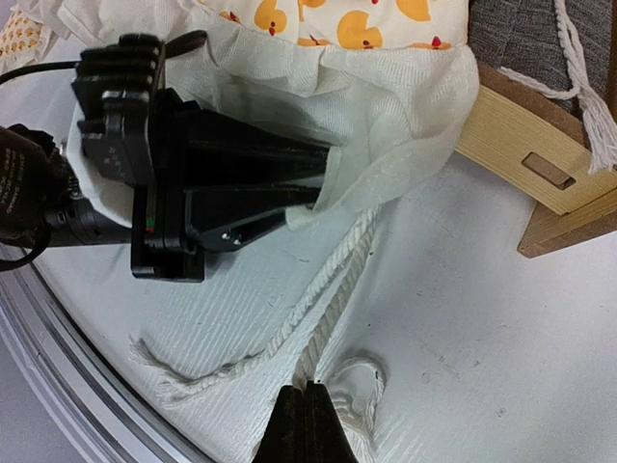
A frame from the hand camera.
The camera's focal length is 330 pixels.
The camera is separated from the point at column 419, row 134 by 0.102 m.
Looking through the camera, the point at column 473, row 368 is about 0.158 m away.
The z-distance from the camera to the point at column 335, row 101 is 0.125 m.
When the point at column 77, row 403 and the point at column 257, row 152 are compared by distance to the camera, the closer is the point at column 257, row 152.
